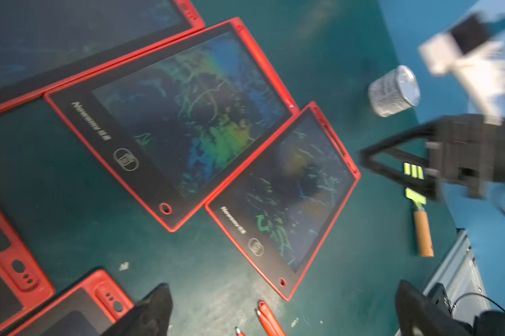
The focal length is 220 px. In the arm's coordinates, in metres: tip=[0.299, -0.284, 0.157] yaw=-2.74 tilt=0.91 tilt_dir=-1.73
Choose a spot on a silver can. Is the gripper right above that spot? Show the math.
Silver can: at (394, 92)
Where the gripper would land: (196, 252)
Gap right in the image ~ 0.297 m
Gap up in the image ~ 0.232 m
Image right, in the arm's axes = (cos(yaw), sin(yaw)) = (cos(-2.74), sin(-2.74)) = (-0.920, -0.391)
Image up, in the arm's axes = (-sin(yaw), cos(yaw)) = (0.391, -0.920)
Move = gap right * image right + gap up * image up = 0.297 * (-0.920, -0.391) + 0.232 * (0.391, -0.920) = (-0.183, -0.330) m
Goal = tip + move = (0.299, -0.284) + (-0.183, -0.330) = (0.116, -0.614) m
Distance to move = sqrt((-0.183)**2 + (-0.330)**2) = 0.377 m
Lined up (within 0.02 m)? 0.377 >= 0.02, so no
